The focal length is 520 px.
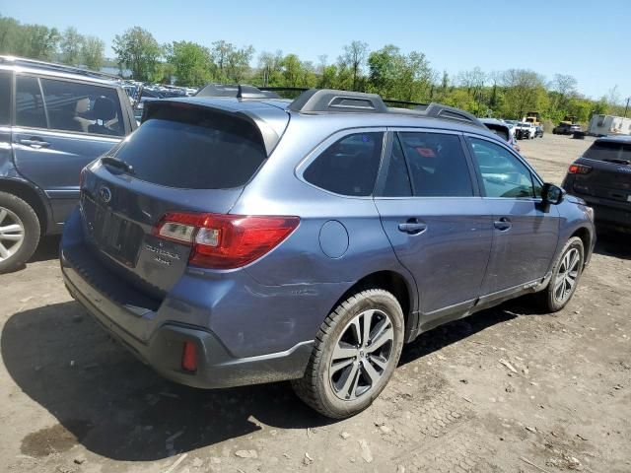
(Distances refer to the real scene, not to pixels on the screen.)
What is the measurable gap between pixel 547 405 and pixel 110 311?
2868 millimetres

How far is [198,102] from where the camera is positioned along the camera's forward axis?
2977 millimetres

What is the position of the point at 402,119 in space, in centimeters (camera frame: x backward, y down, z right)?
(-338, -76, 57)

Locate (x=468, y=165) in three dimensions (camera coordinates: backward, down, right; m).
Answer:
(-3.76, -0.52, 1.12)

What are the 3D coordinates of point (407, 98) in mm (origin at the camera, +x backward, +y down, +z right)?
(-51688, -13852, 9218)

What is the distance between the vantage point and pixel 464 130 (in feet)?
12.6

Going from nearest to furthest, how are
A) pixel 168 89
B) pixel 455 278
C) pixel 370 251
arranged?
pixel 370 251 → pixel 455 278 → pixel 168 89

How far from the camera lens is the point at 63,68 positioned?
5.28 meters

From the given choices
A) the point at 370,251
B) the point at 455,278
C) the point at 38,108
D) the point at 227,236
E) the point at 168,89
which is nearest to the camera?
the point at 227,236

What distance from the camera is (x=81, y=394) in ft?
10.0

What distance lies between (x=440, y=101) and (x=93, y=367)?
2516 inches

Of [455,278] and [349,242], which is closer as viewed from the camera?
[349,242]

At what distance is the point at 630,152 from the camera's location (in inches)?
306

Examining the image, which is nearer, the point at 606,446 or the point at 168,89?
the point at 606,446

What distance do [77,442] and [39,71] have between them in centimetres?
377

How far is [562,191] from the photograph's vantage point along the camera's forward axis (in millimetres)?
4531

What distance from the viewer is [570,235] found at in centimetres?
498

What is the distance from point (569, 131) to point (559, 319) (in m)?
73.9

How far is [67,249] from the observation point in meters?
3.21

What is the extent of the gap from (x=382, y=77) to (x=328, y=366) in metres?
54.3

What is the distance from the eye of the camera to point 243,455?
2.69 m

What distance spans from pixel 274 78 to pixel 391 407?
234ft

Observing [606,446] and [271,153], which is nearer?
[271,153]
